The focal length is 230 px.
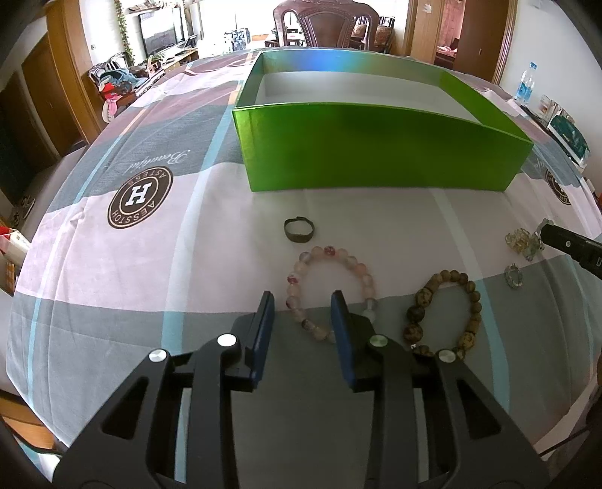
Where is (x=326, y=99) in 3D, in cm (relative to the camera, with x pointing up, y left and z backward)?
(19.1, -3.3, -27.5)

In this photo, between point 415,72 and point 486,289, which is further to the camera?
point 415,72

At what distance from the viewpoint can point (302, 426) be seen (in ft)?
0.30

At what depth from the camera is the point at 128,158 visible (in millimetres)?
226

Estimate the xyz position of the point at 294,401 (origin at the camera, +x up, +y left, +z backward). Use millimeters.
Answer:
(-85, 4, -99)

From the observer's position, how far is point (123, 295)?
0.13 m

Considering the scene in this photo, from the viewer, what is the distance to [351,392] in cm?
10.1

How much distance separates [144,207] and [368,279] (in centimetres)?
19.7

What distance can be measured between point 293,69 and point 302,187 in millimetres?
206

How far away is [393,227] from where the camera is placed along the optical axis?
0.525 feet

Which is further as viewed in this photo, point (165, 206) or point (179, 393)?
point (165, 206)

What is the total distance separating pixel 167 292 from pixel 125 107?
3.13 meters

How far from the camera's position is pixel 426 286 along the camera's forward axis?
12.9 cm

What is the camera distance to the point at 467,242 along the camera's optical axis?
15.2cm

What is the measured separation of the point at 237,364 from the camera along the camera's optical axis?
69 mm

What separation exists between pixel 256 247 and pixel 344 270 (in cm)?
5.9

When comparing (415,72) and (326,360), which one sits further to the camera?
(415,72)

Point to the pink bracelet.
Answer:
(331, 286)
